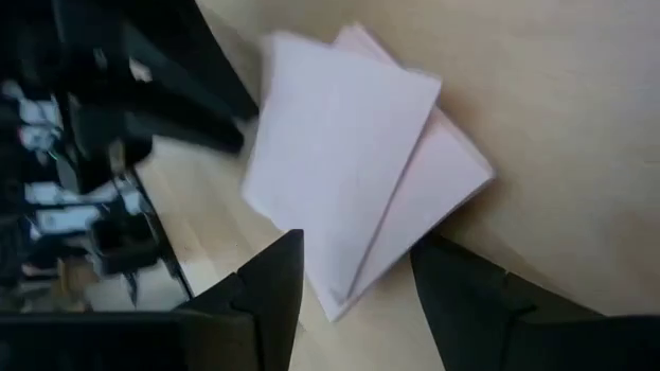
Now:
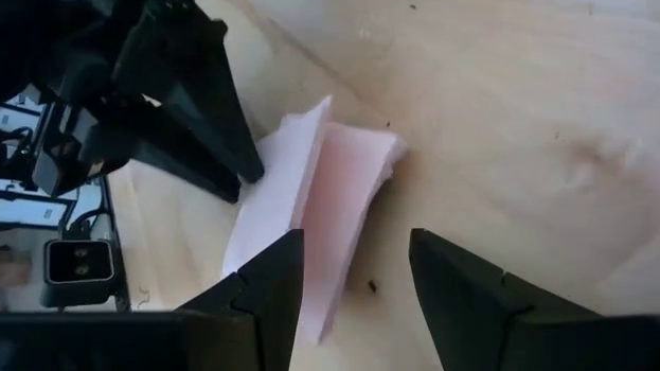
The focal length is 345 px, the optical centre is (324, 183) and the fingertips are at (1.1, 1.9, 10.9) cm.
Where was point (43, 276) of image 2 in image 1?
[95, 251]
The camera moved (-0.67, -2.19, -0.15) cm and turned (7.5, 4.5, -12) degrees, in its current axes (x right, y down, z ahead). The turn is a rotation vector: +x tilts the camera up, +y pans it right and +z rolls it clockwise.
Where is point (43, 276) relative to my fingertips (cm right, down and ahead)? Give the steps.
Same point in image 1: (95, 251)
Lens distortion: small
Without the rotation = (95, 251) rotated by (-7.5, -4.5, 12) degrees = (32, 247)
Shift in y = 247 − 276 = -29 px
Pixels from centre = 247 − 183 = 64 px
Depth = (focal length × move down − pixels from centre × move ahead) / shift = (345 × (-2.19) − 64 × (-0.15)) / (-29) = (-755.55 − (-9.6)) / (-29) = -745.95 / (-29) = 25.7 cm
Right of the camera ≈ -21.2 cm
Down from the camera ≈ 7.0 cm
From the fingertips = (right, down, depth) − fingertips = (-21.2, 7.0, 25.7) − (1.1, 1.9, 10.9) = (-22.3, 5.1, 14.8) cm
Between the fingers? no
